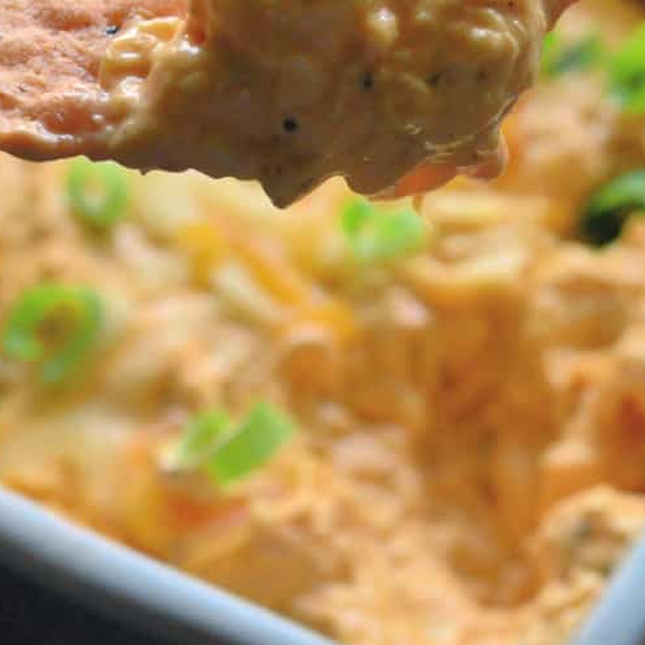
the green onion garnish located at (234, 443) length estimate (inches) ... 0.5
distance camera to the green onion garnish located at (234, 443) (inches) ... 12.0
